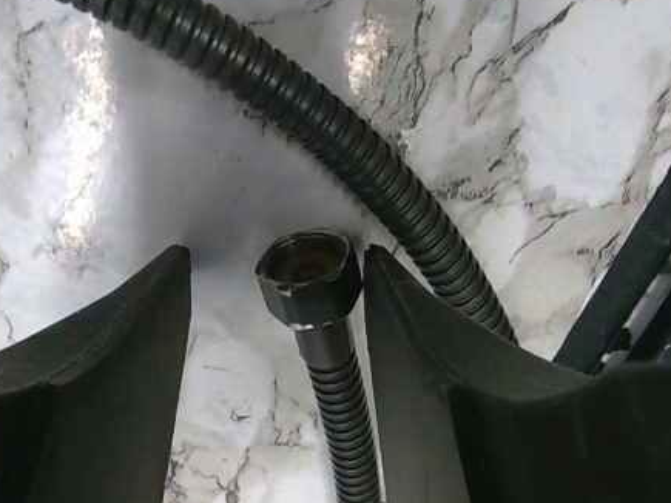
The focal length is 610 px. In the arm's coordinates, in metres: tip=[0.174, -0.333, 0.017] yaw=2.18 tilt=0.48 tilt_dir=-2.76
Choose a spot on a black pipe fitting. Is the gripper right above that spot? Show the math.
Black pipe fitting: pixel (307, 273)
Where the gripper would land: (277, 257)
Offset right in the picture ≈ 0.007 m
Offset up in the picture ≈ -0.002 m
Picture right, in the arm's axes = (cos(yaw), sin(yaw)) = (cos(2.18), sin(2.18)) = (-0.572, 0.820)
Picture up, in the arm's axes = (-sin(yaw), cos(yaw)) = (-0.820, -0.572)
Move = offset right × picture right + offset up × picture up = 0.007 × (-0.572, 0.820) + (-0.002) × (-0.820, -0.572) = (-0.002, 0.007) m
Target = tip + move = (0.174, -0.333) + (-0.002, 0.007) = (0.172, -0.326) m
Length of the move = √((-0.002)² + 0.007²) = 0.007 m
Lined up (within 0.02 m)? 0.007 < 0.02, so yes
